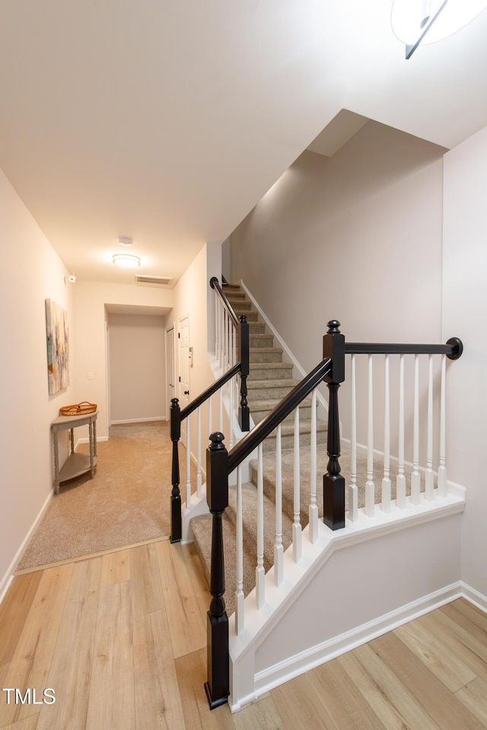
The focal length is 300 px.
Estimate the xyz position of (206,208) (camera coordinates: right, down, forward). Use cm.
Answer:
(-32, -135, 263)

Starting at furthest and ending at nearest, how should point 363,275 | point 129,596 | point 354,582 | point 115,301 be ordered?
point 115,301 > point 363,275 > point 129,596 > point 354,582

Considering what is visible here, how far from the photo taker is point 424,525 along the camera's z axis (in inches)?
65.7

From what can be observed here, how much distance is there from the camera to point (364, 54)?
1262 millimetres

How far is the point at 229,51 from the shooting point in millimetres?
1259

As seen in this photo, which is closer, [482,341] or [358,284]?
[482,341]

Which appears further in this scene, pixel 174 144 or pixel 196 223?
pixel 196 223

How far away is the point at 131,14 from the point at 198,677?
105 inches

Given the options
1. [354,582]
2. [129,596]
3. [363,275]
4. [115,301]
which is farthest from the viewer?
[115,301]

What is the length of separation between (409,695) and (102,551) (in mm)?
1944

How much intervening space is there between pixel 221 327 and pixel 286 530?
2043 mm

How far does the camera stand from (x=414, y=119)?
1605 millimetres

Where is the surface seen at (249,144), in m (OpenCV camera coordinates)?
(0.04, -1.34, 1.83)

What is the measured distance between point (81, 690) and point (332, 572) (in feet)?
3.83

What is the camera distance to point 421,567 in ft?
5.48

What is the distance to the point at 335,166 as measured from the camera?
2.92m

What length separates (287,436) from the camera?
8.84 feet

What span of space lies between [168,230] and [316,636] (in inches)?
128

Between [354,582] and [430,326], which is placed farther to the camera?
[430,326]

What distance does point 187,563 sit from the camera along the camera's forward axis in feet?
6.78

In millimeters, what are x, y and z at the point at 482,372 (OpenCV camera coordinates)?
(1313, 40, 1672)

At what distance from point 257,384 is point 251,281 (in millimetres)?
2396

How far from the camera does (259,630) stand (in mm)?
1204
